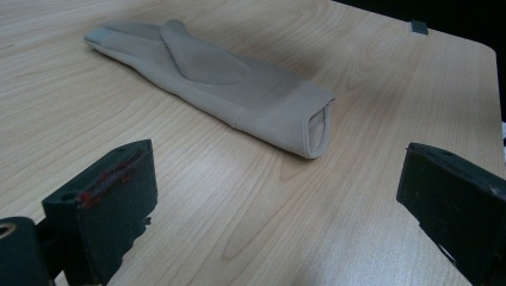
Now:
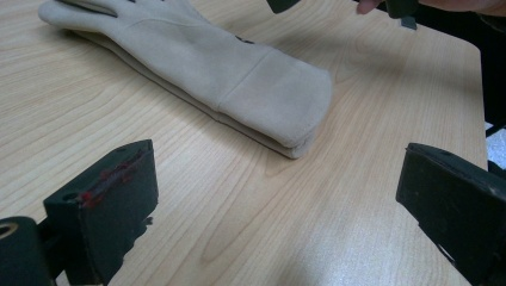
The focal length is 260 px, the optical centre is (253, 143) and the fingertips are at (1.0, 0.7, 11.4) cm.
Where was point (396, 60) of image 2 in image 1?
[408, 65]
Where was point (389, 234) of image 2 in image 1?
[403, 234]
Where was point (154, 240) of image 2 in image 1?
[179, 239]
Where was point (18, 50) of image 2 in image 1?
[54, 71]
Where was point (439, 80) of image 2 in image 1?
[452, 83]
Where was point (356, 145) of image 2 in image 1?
[368, 149]
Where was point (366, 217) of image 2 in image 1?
[380, 217]
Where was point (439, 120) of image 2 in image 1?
[453, 123]
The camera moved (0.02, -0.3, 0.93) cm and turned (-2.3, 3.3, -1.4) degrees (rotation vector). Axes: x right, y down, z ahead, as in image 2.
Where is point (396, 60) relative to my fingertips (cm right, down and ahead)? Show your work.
In image 1: (408, 65)
Lens distortion: small
Without the rotation = (408, 65) rotated by (2.3, -3.3, 1.4) degrees = (392, 60)
Shift in x = 392 − 396 = -4 px, too small to triangulate
Depth ≈ 28.3 cm
Right of the camera ≈ 15.8 cm
Down from the camera ≈ -9.2 cm
From the fingertips = (right, down, depth) − fingertips = (15.8, -9.2, 28.3) − (1.0, 0.7, 11.4) = (14.8, -9.9, 16.9) cm
Would the fingertips close on that exact spot? no
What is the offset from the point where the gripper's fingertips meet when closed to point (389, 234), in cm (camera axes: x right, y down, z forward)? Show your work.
In image 1: (403, 234)
Lens distortion: small
Without the rotation = (403, 234) rotated by (2.3, -3.3, 1.4) degrees = (380, 223)
Shift in y = 223 − 234 = -11 px
Pixels from centre = 223 − 143 = 80 px
Depth = (focal length × move down − pixels from centre × move ahead) / shift = (260 × (-0.3) − 80 × 0.93) / (-11) = (-78 − 74.4) / (-11) = -152.4 / (-11) = 13.9 cm
Right of the camera = (x − centre x) × depth / focal length = (389 − 253) × 13.9 / 260 = 7.3 cm
Down from the camera = (y − centre y) × depth / focal length = (234 − 143) × 13.9 / 260 = 4.9 cm
From the fingertips = (right, down, depth) − fingertips = (7.3, 4.9, 13.9) − (1.0, 0.7, 11.4) = (6.3, 4.2, 2.5) cm
Would the fingertips close on that exact spot? no
